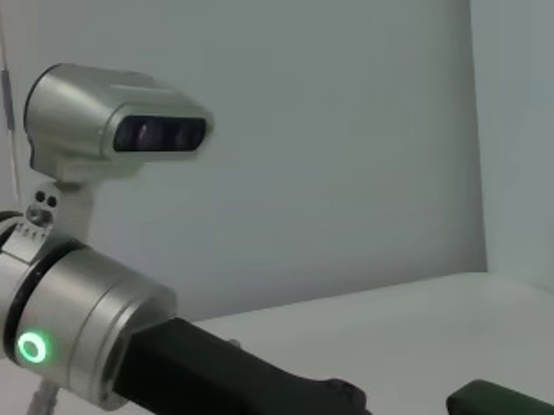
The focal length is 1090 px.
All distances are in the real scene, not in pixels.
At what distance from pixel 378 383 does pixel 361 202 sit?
0.821 feet

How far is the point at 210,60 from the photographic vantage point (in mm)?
845

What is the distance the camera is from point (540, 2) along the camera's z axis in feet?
2.628

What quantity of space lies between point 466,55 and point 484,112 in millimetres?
62

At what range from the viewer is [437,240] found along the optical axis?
0.956 metres

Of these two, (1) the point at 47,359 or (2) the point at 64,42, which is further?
(2) the point at 64,42

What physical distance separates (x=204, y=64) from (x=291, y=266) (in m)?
0.186

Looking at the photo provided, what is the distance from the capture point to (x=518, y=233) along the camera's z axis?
878 mm

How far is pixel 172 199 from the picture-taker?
860mm

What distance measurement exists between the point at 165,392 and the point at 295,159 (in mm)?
480

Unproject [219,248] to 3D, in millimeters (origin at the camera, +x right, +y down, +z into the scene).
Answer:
(-46, 32, 884)

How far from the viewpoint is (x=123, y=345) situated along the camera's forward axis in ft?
1.412

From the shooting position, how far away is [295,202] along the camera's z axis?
2.952ft

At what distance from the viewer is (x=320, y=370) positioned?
2.405ft

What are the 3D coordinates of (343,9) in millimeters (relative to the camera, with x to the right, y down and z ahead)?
(54, -161, 878)

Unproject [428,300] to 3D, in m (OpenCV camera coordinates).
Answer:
(0.121, 0.074, 0.873)

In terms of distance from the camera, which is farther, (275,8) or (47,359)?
(275,8)

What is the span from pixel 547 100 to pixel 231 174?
0.254 m

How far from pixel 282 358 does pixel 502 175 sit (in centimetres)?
25.5

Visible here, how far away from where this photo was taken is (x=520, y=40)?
83.1cm

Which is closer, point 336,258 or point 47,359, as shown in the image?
point 47,359
